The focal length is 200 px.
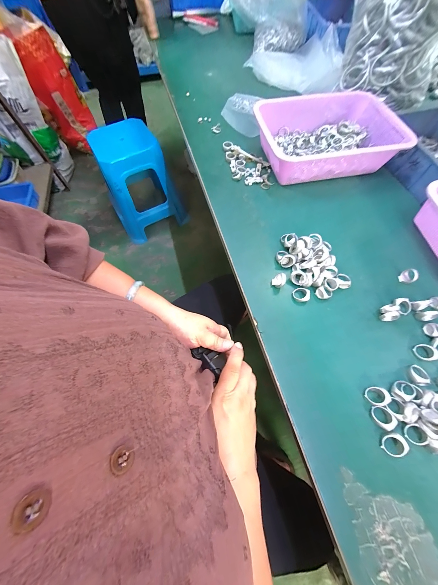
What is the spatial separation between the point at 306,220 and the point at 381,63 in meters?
0.445

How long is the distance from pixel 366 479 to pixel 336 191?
509 mm

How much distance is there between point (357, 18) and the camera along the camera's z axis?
0.492 m

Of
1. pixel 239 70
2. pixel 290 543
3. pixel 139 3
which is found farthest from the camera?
pixel 139 3

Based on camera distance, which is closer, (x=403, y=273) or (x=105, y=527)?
(x=105, y=527)

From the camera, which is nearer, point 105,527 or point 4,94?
point 105,527

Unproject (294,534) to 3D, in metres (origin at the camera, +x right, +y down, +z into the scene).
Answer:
(0.164, 0.522, 0.436)

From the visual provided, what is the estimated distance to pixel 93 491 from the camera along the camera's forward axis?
0.100 meters

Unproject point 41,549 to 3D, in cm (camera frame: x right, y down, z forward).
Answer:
(-7.3, 10.6, 8.3)

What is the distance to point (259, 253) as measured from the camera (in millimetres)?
399

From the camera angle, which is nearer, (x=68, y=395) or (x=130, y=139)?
(x=68, y=395)

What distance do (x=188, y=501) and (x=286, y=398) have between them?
0.206 metres

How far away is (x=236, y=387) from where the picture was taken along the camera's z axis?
246 mm

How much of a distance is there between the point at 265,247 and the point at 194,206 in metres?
1.044

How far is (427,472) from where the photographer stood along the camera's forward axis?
251 millimetres

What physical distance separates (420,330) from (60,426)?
46.3 cm

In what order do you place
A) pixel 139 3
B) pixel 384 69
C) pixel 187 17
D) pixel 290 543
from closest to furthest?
1. pixel 290 543
2. pixel 384 69
3. pixel 139 3
4. pixel 187 17

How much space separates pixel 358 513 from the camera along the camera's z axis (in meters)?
0.236

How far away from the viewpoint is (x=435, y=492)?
9.51 inches

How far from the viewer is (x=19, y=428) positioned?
0.094 meters

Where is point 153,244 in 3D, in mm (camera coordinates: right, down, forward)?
(-416, -306, 1276)

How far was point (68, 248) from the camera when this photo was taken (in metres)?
0.237

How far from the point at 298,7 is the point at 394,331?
1.116 metres
